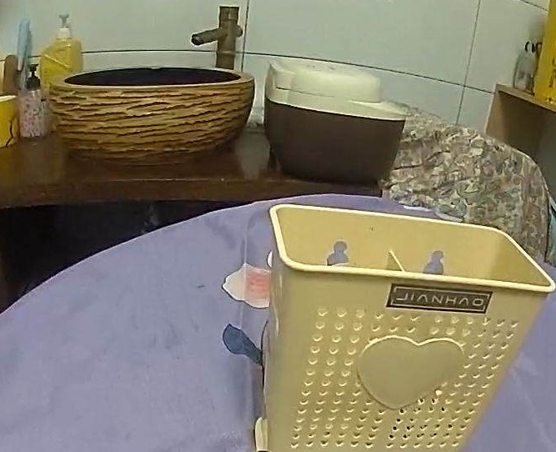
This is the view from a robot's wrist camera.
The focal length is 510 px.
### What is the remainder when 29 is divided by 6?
The remainder is five.

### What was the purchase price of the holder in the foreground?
The photograph cannot reveal this.

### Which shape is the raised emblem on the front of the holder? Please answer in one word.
Heart

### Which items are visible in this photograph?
The photograph shows a cream perforated holder on a purple cloth, a brown textured basin with a tap, a brown container with a cream lid, several bottles and a patterned fabric.

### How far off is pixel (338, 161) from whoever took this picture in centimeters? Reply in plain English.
Relative to the camera, pixel (338, 161) sits at a depth of 82.0 cm.

